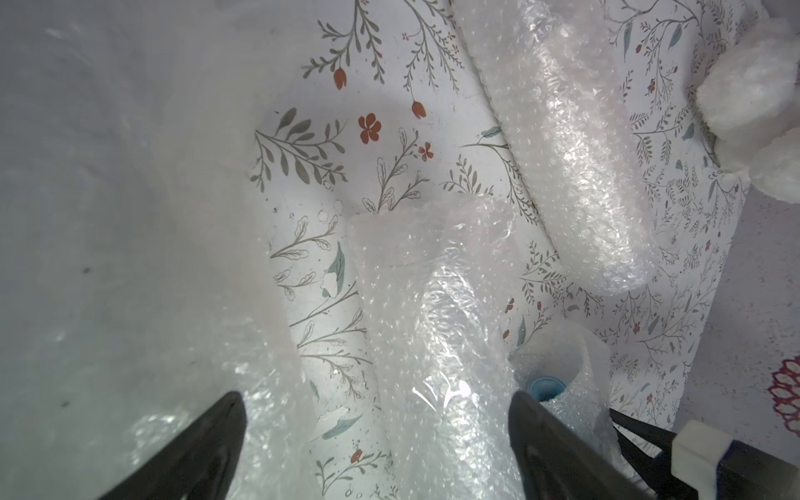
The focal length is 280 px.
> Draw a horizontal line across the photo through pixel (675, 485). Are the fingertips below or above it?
The fingertips appear above pixel (675, 485) in the photo.
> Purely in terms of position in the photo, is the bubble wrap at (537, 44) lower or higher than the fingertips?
The bubble wrap at (537, 44) is higher in the photo.
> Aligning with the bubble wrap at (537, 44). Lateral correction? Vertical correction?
Needs 92 millimetres right and 114 millimetres up to point at the bubble wrap at (537, 44).
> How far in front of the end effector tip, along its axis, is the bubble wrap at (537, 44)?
132 millimetres or so.
